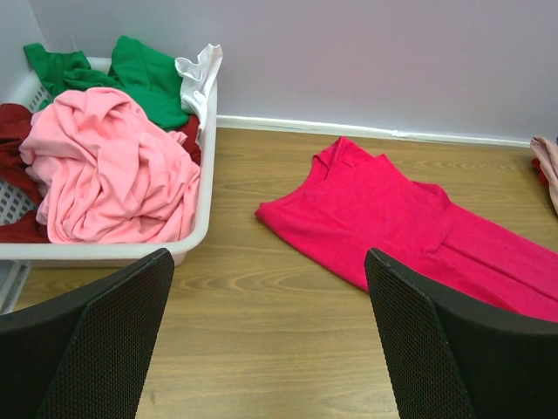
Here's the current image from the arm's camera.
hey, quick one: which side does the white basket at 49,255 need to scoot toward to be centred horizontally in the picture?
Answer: right
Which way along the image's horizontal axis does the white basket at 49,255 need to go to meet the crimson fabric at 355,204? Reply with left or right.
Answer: right
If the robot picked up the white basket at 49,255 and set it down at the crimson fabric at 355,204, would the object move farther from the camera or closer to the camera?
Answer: farther
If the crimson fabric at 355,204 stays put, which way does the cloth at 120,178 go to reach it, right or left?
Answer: right
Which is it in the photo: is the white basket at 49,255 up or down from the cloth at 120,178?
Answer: down
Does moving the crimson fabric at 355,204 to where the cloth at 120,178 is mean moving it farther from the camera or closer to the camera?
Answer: closer
